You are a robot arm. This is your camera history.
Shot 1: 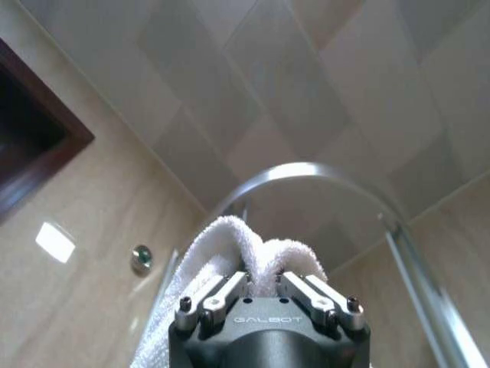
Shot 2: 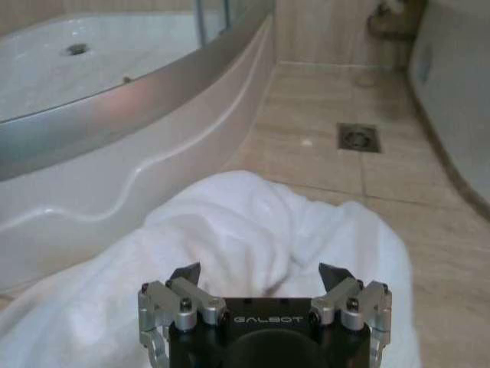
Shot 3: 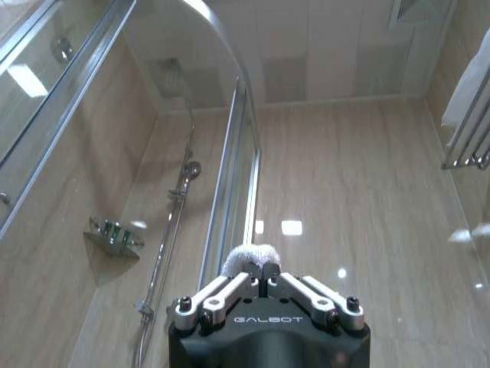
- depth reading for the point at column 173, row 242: 1461mm
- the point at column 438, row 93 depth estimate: 1478mm
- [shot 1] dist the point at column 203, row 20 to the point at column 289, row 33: 362mm
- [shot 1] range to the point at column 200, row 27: 1043mm
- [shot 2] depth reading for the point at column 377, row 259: 313mm
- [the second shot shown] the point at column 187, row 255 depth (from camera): 294mm
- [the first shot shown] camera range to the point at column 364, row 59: 1045mm
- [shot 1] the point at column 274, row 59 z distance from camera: 1069mm
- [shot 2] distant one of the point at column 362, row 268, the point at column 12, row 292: the point at column 12, row 292
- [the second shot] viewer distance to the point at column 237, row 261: 310mm
